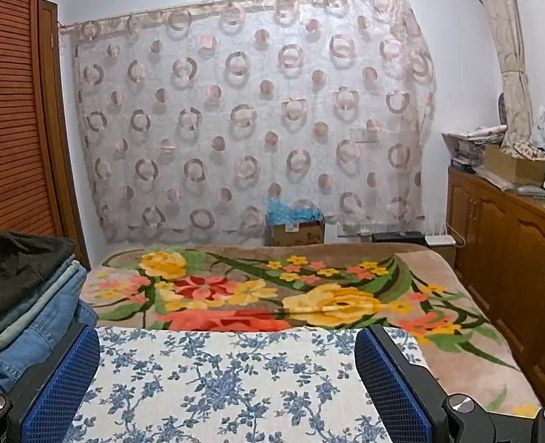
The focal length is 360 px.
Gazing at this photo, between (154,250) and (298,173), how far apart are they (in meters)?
1.030

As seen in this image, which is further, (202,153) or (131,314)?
(202,153)

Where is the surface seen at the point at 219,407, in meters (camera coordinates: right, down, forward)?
(-0.061, 0.229, 0.410)

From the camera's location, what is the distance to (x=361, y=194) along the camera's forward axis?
2.222 metres

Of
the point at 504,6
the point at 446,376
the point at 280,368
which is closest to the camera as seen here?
the point at 280,368

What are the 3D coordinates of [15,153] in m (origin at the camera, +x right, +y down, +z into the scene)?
(-0.911, -0.255, 1.074)

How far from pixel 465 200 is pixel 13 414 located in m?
2.267

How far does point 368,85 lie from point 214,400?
6.687ft

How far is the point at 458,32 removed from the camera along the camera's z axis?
1.924 metres

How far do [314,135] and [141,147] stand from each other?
1080 mm

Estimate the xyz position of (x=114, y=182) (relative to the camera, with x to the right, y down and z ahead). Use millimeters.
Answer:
(-1038, -265, 2278)

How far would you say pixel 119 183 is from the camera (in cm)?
228.0

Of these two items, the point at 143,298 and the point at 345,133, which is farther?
the point at 345,133

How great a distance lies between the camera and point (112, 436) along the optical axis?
35.0 cm

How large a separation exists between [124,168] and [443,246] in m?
2.078

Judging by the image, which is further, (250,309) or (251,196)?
(251,196)

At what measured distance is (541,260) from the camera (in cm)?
123.2

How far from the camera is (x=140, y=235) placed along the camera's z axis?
2372mm

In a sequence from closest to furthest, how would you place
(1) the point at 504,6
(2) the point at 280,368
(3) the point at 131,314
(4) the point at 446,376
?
(2) the point at 280,368
(4) the point at 446,376
(3) the point at 131,314
(1) the point at 504,6

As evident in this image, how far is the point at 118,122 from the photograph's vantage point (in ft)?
7.096

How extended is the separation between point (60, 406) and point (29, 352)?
391 millimetres

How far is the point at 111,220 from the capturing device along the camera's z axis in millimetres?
2358

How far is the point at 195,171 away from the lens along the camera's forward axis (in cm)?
223.9
